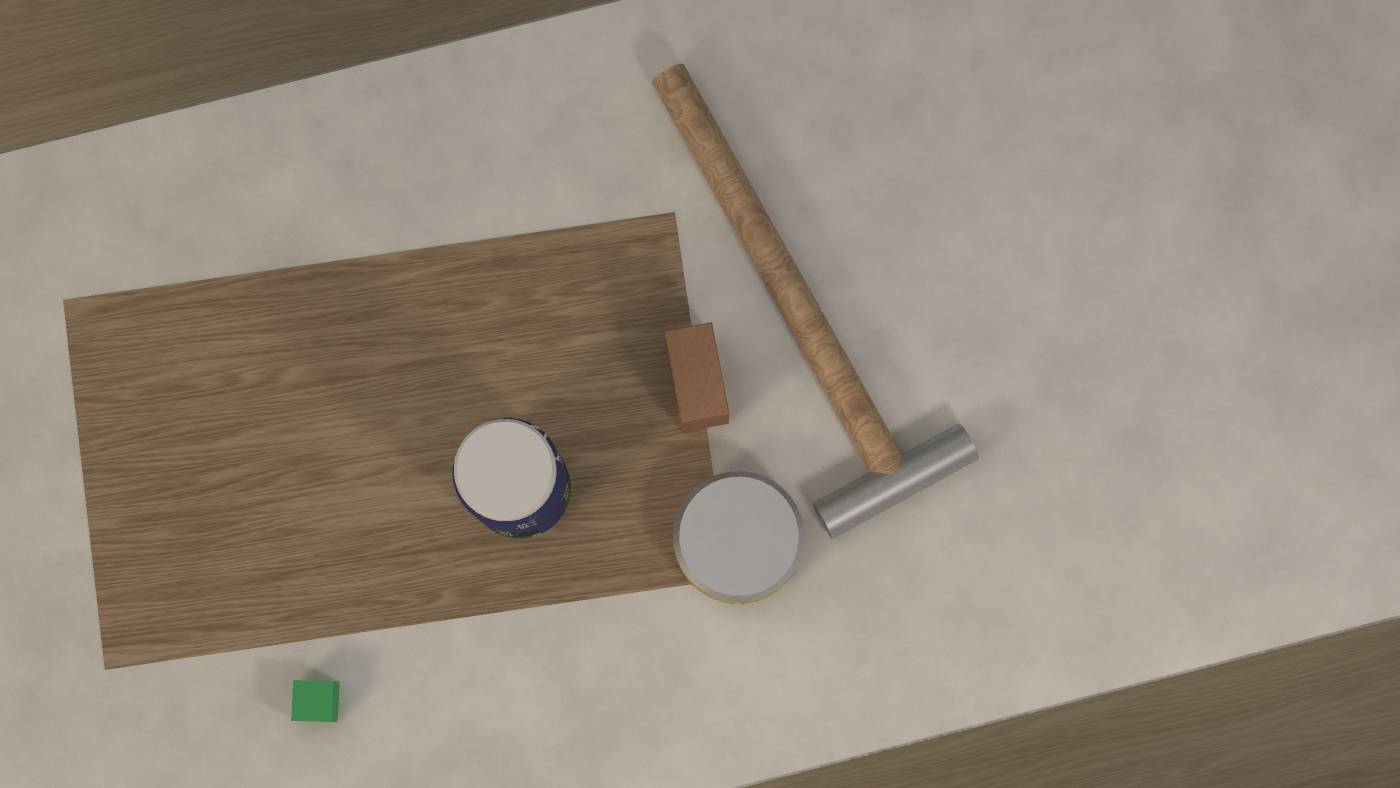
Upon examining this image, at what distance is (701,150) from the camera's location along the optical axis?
1.592 meters

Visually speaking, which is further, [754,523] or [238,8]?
[238,8]

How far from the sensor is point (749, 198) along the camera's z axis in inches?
62.49

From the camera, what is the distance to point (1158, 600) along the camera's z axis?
1577 mm

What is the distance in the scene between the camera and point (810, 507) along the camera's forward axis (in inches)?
62.40

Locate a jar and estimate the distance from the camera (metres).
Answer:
(512, 478), 1.454 metres

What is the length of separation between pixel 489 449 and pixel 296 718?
0.235 metres

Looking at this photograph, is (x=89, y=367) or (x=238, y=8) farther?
(x=238, y=8)

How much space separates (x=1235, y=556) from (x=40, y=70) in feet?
4.853

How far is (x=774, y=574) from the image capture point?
154.3 centimetres

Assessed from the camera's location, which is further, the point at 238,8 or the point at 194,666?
the point at 238,8

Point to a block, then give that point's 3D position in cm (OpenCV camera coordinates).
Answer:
[315,701], at (-24.7, 19.8, 154.3)

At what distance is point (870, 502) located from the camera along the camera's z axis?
1.560 m

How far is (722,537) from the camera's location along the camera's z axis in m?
1.547

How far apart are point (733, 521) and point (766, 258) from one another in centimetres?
17.6

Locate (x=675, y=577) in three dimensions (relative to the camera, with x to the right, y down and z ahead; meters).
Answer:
(-0.016, 0.121, 1.578)

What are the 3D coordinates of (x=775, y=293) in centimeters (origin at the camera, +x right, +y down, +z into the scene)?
(5.0, -6.6, 158.3)

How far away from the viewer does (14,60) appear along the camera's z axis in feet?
8.286

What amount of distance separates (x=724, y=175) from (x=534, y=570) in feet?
0.950
